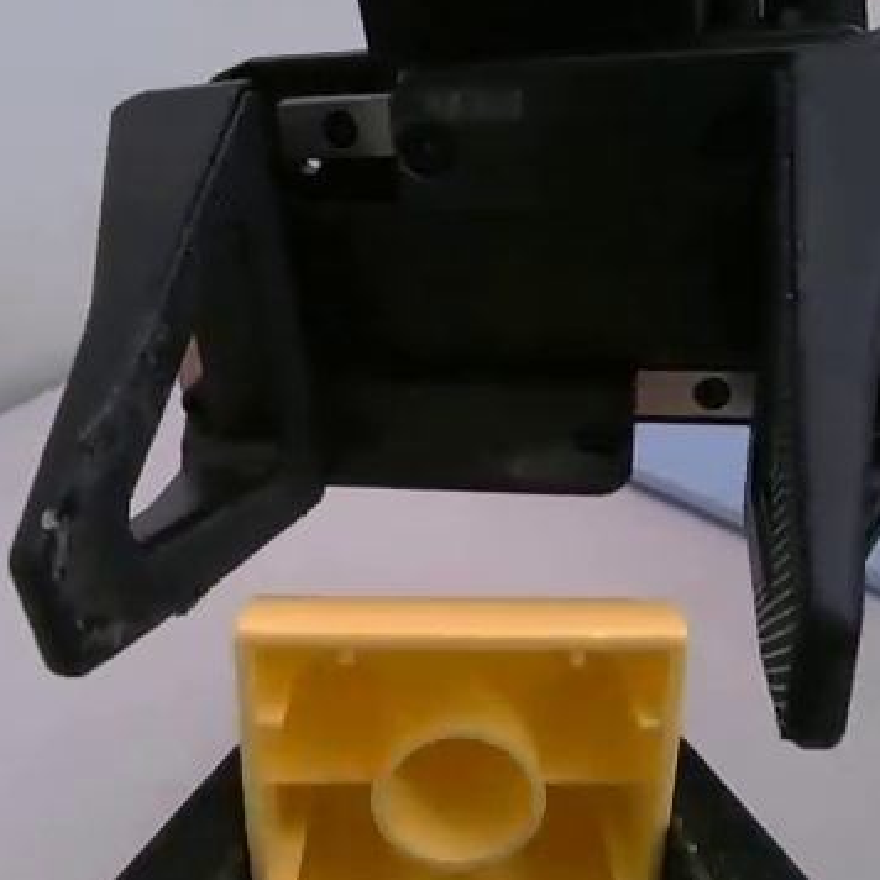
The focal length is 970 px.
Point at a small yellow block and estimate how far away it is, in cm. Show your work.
Position in the image: (461, 762)
Opposite edges: (248, 807), (668, 807)
Apparent span = 668 - 248 = 420 px
Real span: about 3.3 cm
Distance = focal length * real span / apparent span = 970 * 3.3 / 420 = 7.6 cm
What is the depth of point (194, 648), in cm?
41.1
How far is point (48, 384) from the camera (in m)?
0.569
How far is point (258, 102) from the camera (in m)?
0.132
